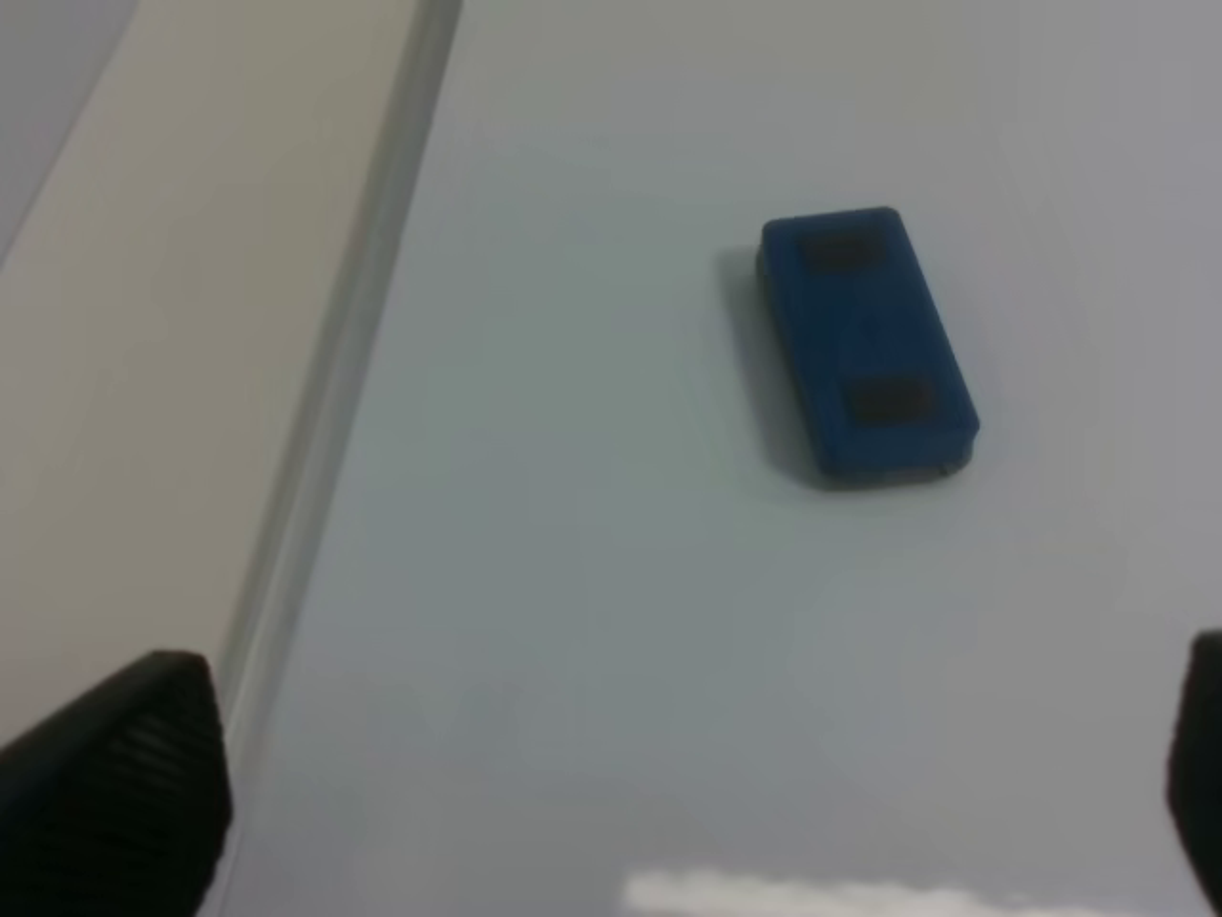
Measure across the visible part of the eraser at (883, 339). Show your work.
True size ≈ 5.9 cm
Opposite edges: (788, 371), (940, 321)
Size in pixels = √((940 − 788)² + (371 − 321)²) = 160 px
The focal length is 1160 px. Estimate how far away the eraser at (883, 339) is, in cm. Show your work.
Distance = focal length × true size / size in pixels = 1160 × 5.9 / 160 = 42.8 cm
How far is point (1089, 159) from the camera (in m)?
0.496
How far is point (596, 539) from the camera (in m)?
0.420
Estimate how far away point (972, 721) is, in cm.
37.2
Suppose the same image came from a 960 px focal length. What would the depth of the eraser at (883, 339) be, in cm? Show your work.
Distance = focal length × true size / size in pixels = 960 × 5.9 / 160 = 35.4 cm
